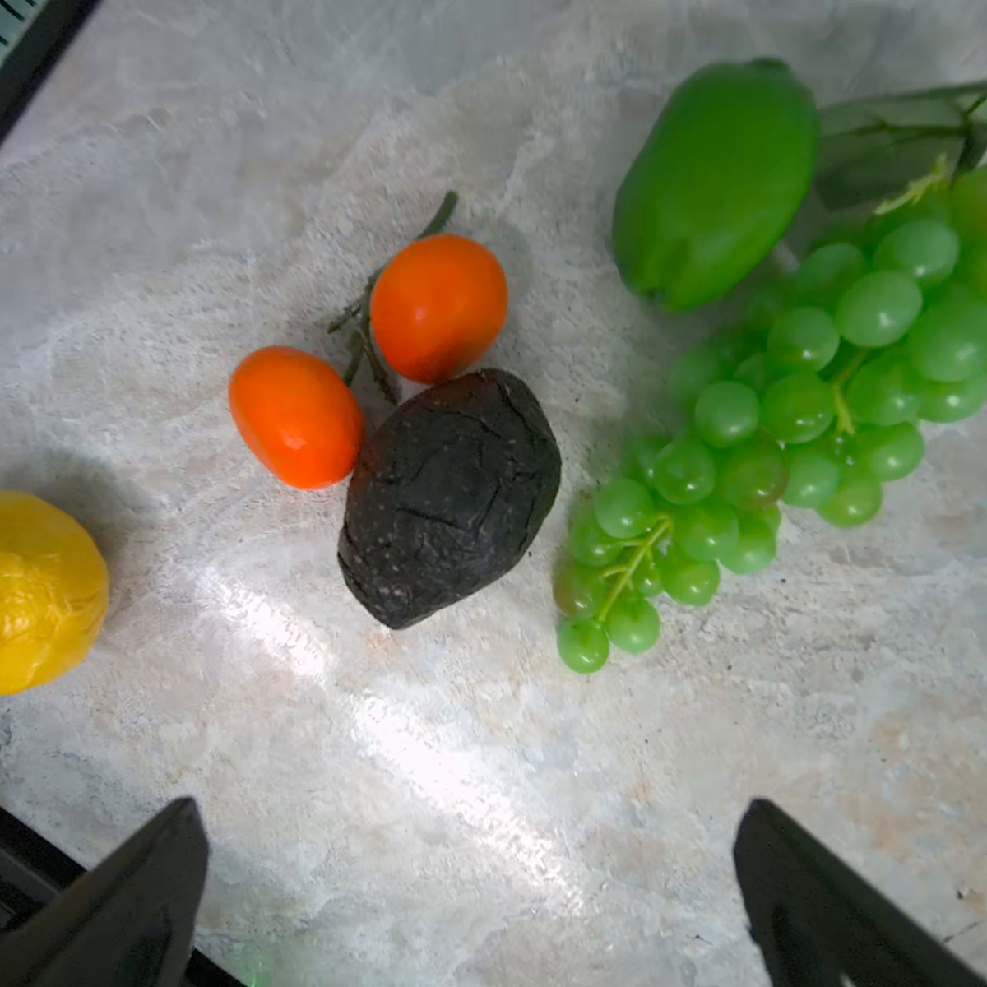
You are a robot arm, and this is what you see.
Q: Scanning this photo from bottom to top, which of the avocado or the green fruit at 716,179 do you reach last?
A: the green fruit
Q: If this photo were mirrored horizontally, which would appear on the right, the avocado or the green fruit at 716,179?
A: the avocado
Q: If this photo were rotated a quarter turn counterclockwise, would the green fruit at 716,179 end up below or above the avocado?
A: above
